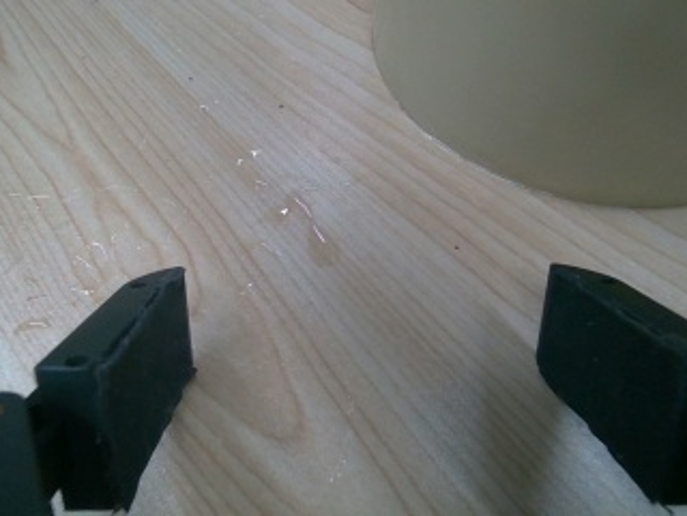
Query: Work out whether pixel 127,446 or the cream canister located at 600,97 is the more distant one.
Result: The cream canister located at 600,97
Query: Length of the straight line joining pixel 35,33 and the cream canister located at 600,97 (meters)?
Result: 0.173 m
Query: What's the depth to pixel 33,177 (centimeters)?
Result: 12.4 cm
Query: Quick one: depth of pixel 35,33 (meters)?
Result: 0.154 m
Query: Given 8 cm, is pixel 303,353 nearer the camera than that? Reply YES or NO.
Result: NO
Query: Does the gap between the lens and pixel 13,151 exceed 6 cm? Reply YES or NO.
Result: YES
